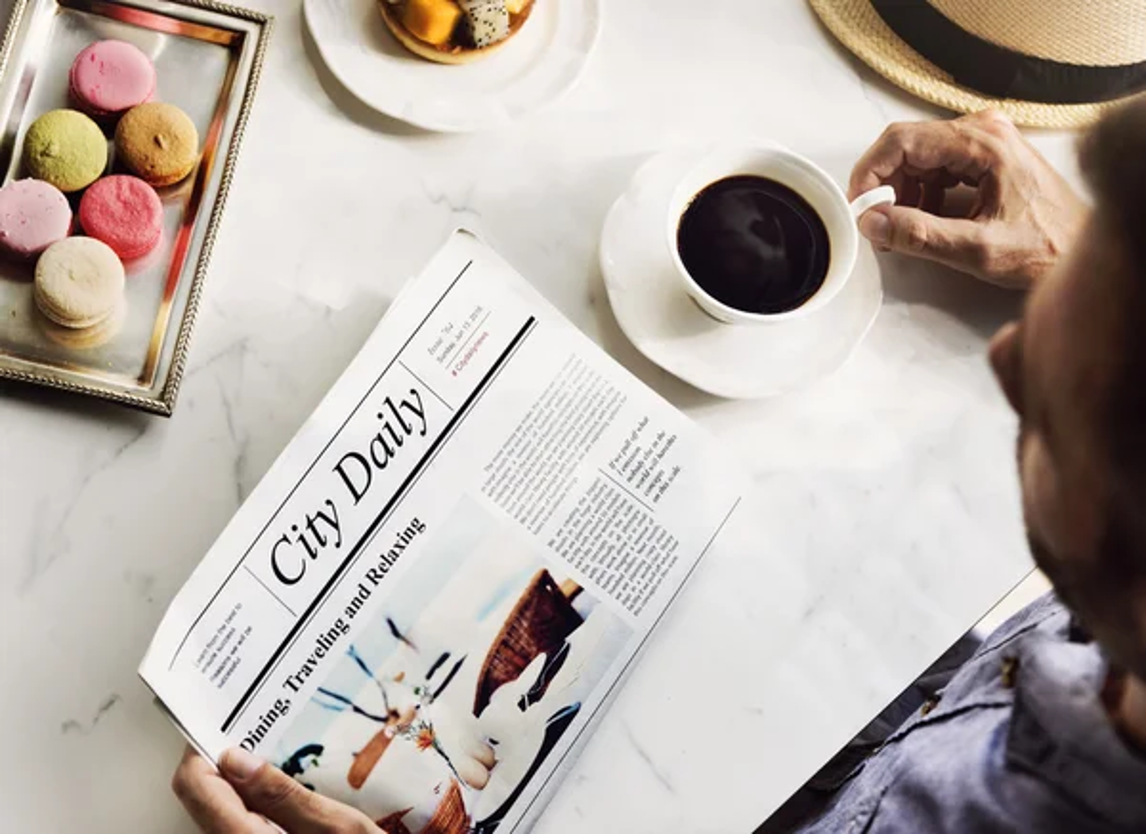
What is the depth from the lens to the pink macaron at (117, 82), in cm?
64.4
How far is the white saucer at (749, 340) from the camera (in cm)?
66.9
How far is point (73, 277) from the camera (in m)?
0.606
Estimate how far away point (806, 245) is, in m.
0.645
